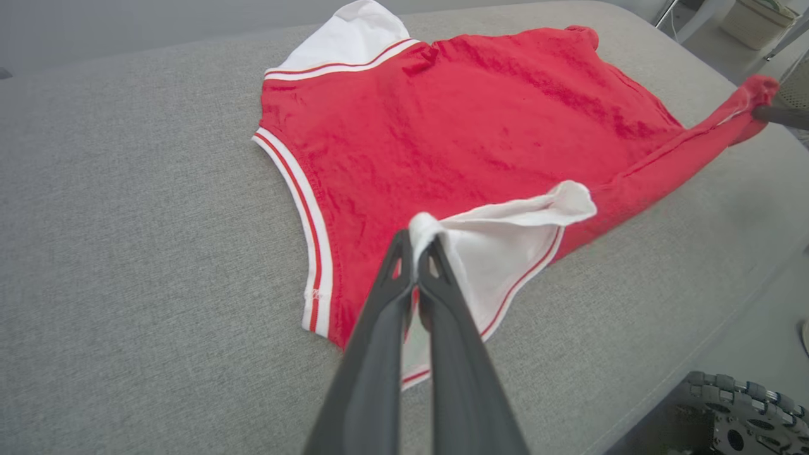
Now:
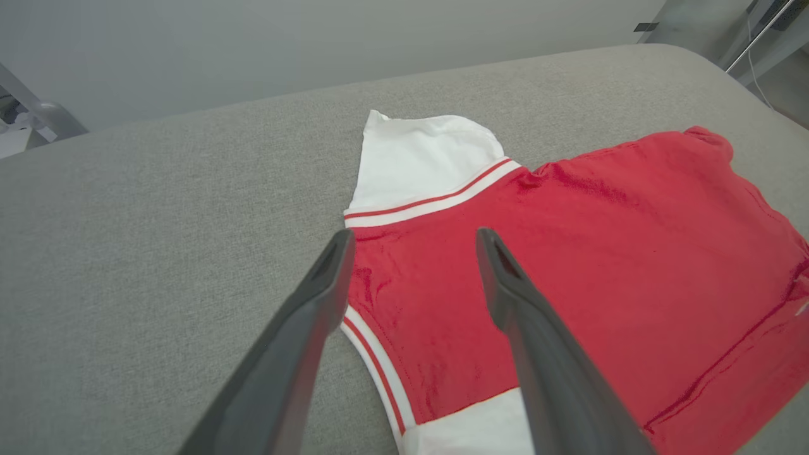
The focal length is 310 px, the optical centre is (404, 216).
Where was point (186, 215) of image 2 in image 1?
[154, 117]
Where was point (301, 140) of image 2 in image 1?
[263, 58]
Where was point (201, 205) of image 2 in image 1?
[168, 108]
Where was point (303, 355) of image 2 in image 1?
on the gripper
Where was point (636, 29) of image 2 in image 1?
out of view
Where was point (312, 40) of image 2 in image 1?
out of view
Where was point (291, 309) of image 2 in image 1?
on the gripper
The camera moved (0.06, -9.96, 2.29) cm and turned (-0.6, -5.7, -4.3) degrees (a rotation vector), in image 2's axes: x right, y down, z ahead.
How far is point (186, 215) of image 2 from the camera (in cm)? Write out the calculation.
Same point in image 1: (154, 117)
Lens distortion: too large to triangulate
Depth ≈ 24.6 cm
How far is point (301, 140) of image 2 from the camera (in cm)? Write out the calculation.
Same point in image 1: (263, 58)
Lens distortion: small
Without the rotation = (263, 58) rotated by (0.6, 5.7, 4.3) degrees = (310, 51)
Disparity in y = 51 - 140 = -89 px
Pixels from centre = 51 - 216 = -165 px
Depth = (focal length · move down - pixels from centre · move ahead) / disparity = (310 · (-9.96) - (-165) · 2.29) / (-89) = (-3087.6 - (-377.85)) / (-89) = -2709.75 / (-89) = 30.4 cm
